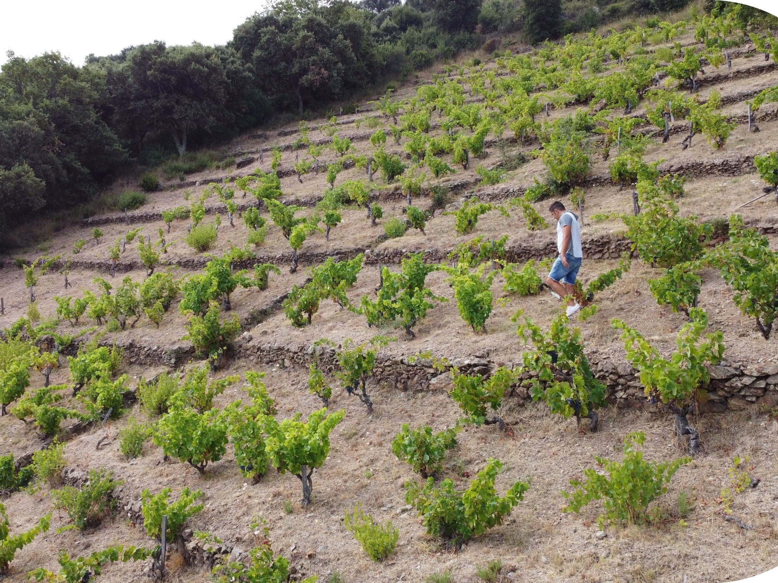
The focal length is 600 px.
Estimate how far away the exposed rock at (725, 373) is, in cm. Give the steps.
Edges: (707, 370), (740, 372)
Physical size: about 32.4 cm
Size in pixels = sqrt((740 - 707)^2 + (372 - 370)^2) = 33 px
Depth = focal length * physical size / size in pixels = 600 * 32.4 / 33 = 589.1 cm
